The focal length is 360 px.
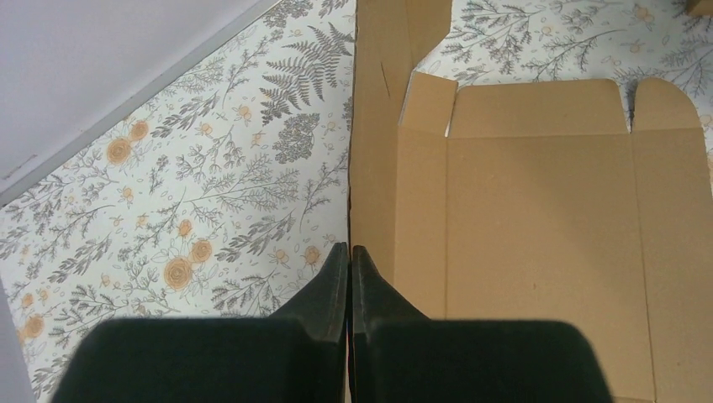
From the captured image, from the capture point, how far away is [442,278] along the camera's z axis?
1.224ft

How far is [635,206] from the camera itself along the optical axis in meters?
0.348

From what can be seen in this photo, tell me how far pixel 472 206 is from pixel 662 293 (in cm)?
18.7

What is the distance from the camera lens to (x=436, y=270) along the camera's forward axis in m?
0.376

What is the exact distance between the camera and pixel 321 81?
449mm

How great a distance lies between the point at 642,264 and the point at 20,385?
734 mm

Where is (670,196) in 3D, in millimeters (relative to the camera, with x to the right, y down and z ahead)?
(300, -8, 344)

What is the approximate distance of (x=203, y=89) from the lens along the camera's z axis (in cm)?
48.6

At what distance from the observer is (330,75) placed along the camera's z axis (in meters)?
0.448

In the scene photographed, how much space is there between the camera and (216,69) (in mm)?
488

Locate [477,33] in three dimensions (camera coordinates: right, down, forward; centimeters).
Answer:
(13.8, -20.1, 41.7)

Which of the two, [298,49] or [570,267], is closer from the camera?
[570,267]

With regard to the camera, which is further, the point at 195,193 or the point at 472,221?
the point at 195,193

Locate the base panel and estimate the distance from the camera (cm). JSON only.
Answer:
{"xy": [538, 227], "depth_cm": 36.4}

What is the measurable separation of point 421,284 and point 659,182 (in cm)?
25.2

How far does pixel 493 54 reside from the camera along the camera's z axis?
0.408 meters

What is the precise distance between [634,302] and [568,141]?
0.548 feet
